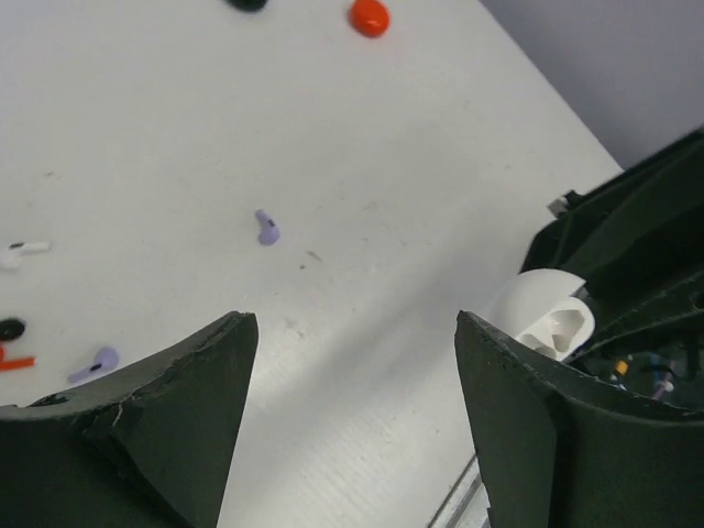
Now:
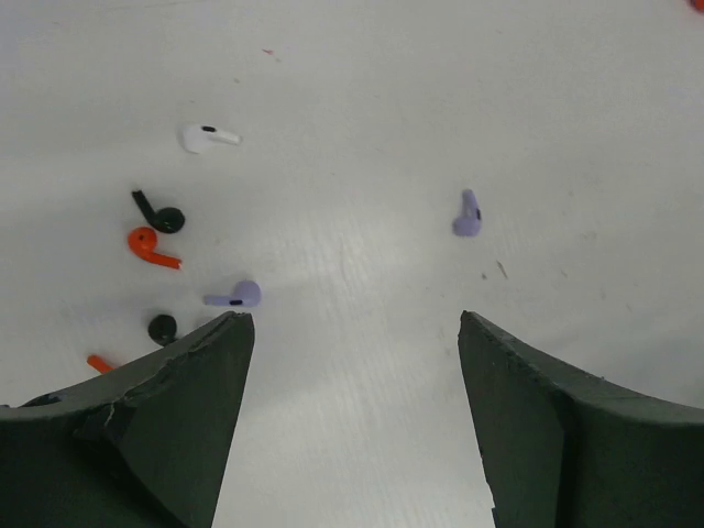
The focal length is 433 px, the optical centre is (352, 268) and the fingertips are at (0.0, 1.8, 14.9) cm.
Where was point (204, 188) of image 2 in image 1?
[32, 293]
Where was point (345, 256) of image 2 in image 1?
[180, 297]
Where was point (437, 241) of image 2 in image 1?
[250, 256]
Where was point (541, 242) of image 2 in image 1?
[335, 224]
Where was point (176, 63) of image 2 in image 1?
out of view
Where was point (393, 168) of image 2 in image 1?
[190, 219]
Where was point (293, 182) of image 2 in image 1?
[111, 259]
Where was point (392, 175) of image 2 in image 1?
[191, 223]
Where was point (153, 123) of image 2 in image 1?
out of view
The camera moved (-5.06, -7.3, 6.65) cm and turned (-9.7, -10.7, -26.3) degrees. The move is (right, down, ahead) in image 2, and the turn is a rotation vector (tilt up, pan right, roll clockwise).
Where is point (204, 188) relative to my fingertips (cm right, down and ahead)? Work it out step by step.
In image 1: (32, 293)
Lens distortion: small
Without the rotation = (32, 293) rotated by (9.7, 10.7, 26.3) degrees = (169, 107)
Parallax in y = 107 − 188 = -81 px
Pixels from centre = 107 − 268 = -161 px
Depth = (focal length × move down − pixels from centre × move ahead) ÷ parallax = (433 × (-7.3) − (-161) × 6.65) ÷ (-81) = (-3160.9 − (-1070.65)) ÷ (-81) = -2090.25 ÷ (-81) = 25.8 cm
Right of the camera = (x − centre x) × depth ÷ focal length = (204 − 352) × 25.8 ÷ 433 = -8.8 cm
Down from the camera = (y − centre y) × depth ÷ focal length = (188 − 268) × 25.8 ÷ 433 = -4.8 cm
From the fingertips = (right, down, depth) − fingertips = (-8.8, -4.8, 25.8) − (0.0, 1.8, 14.9) = (-8.8, -6.6, 10.9) cm
Between the fingers? no
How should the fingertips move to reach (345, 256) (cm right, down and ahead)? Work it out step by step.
In image 1: (180, 297)
Lens distortion: small
Without the rotation = (180, 297) rotated by (9.7, 10.7, 26.3) degrees = (285, 168)
Parallax in y = 168 − 256 = -88 px
Pixels from centre = 168 − 268 = -100 px
Depth = (focal length × move down − pixels from centre × move ahead) ÷ parallax = (433 × (-7.3) − (-100) × 6.65) ÷ (-88) = (-3160.9 − (-665)) ÷ (-88) = -2495.9 ÷ (-88) = 28.4 cm
Right of the camera = (x − centre x) × depth ÷ focal length = (345 − 352) × 28.4 ÷ 433 = -0.5 cm
Down from the camera = (y − centre y) × depth ÷ focal length = (256 − 268) × 28.4 ÷ 433 = -0.8 cm
From the fingertips = (right, down, depth) − fingertips = (-0.5, -0.8, 28.4) − (0.0, 1.8, 14.9) = (-0.5, -2.6, 13.5) cm
Between the fingers? no
